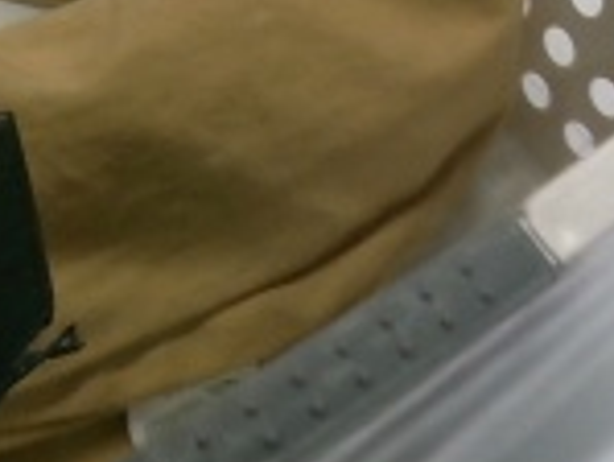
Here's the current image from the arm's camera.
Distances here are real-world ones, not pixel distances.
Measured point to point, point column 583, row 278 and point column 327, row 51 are 0.093 m apart.
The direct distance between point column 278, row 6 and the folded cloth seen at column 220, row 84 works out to 0.017 m.
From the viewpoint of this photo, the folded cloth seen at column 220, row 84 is 0.138 m away.
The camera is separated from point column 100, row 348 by 0.141 m.
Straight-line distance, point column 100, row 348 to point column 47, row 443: 0.019 m.
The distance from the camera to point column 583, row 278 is 0.203 m.
